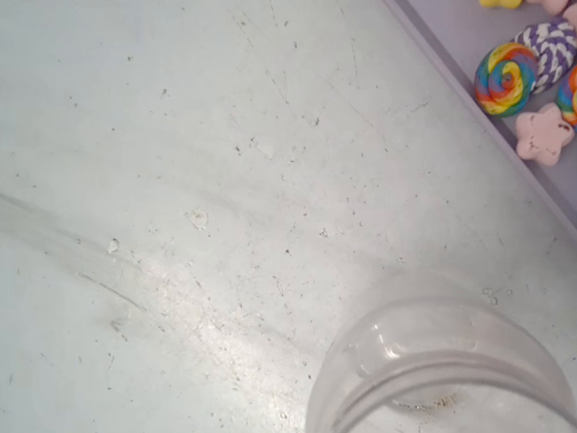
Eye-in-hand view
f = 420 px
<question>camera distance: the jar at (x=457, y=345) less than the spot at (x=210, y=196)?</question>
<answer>Yes</answer>
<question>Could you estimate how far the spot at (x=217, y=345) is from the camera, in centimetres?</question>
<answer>21.6 centimetres</answer>
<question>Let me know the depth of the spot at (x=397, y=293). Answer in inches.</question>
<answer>7.7 inches</answer>
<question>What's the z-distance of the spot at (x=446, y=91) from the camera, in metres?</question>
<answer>0.192 metres</answer>
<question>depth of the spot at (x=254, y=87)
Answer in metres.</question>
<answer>0.215 metres</answer>
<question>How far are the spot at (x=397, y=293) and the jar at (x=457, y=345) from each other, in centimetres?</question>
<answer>3.6 centimetres</answer>
